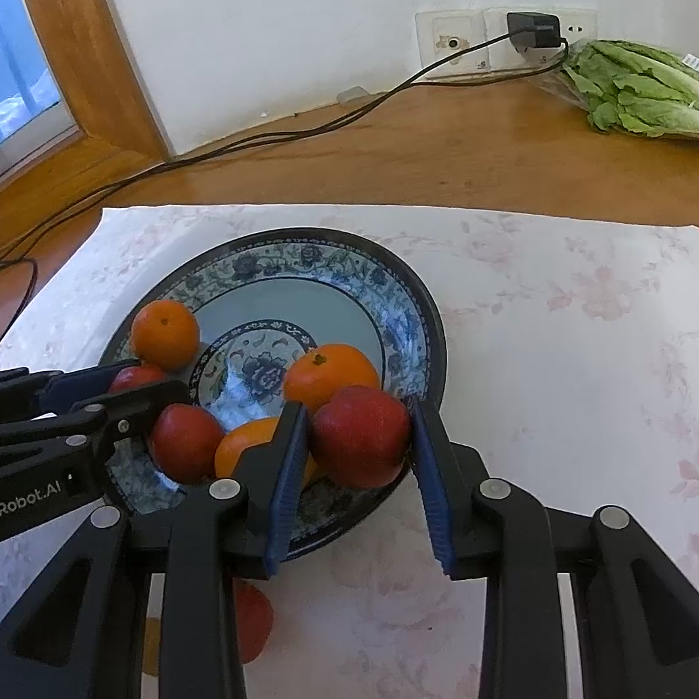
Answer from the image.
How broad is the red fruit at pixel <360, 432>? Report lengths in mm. Something like 28mm.
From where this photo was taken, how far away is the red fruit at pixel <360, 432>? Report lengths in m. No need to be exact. Around 0.11m.
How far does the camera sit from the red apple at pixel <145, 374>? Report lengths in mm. Its depth is about 157mm.
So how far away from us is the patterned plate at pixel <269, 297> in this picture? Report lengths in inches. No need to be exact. 8in.
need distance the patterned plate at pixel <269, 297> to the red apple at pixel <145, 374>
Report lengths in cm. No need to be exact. Somewhere around 8cm.
